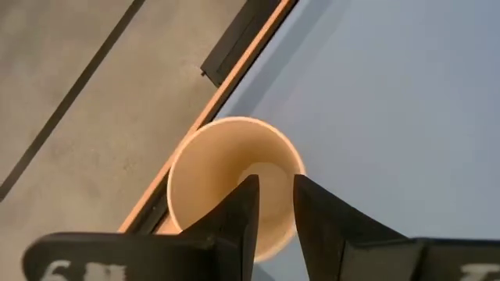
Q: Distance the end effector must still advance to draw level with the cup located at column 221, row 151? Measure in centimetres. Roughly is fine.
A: Moving straight along its axis, the tool tip reaches the level of the cup located at column 221, row 151 after 8cm.
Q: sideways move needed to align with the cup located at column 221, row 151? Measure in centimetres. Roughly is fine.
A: In the left-right direction, the cup located at column 221, row 151 is displaced from the claw by 3cm left.
